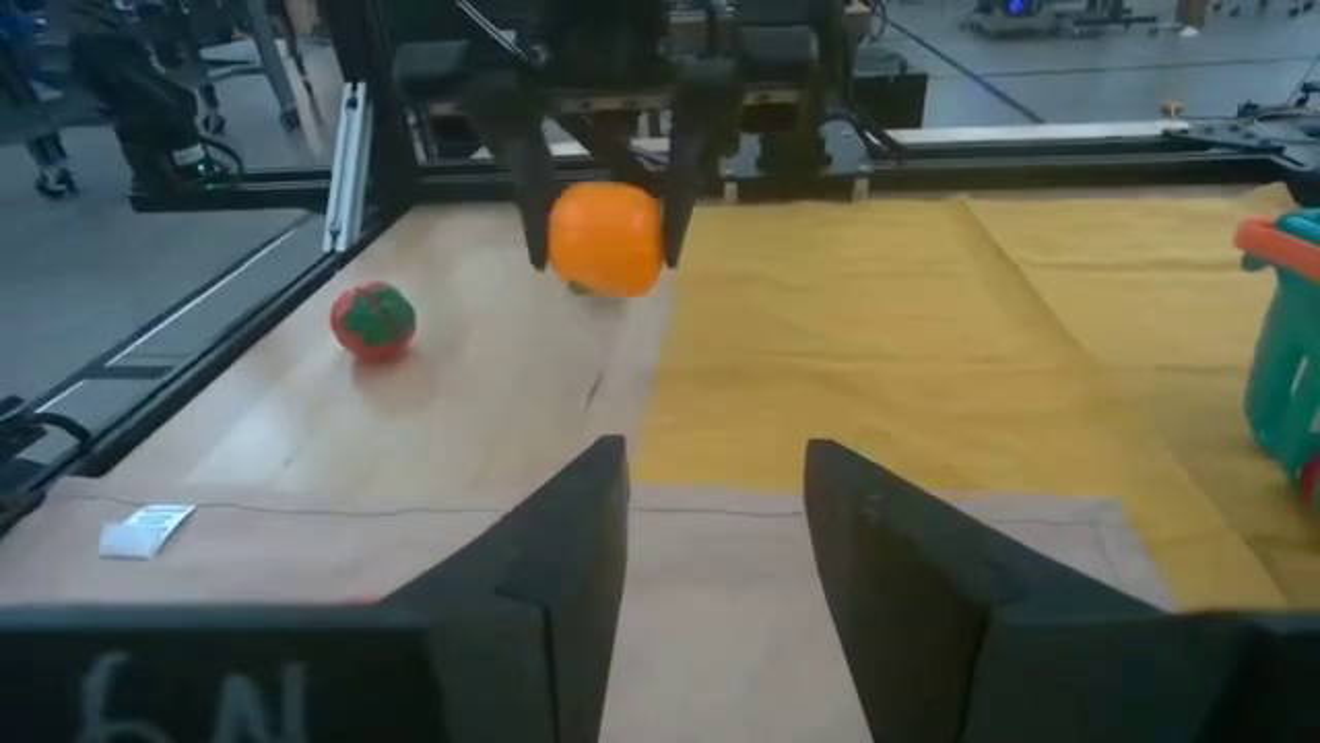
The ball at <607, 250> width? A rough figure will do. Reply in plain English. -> Approximately 2 inches.
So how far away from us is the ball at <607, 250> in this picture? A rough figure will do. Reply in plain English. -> Somewhere near 11 inches.
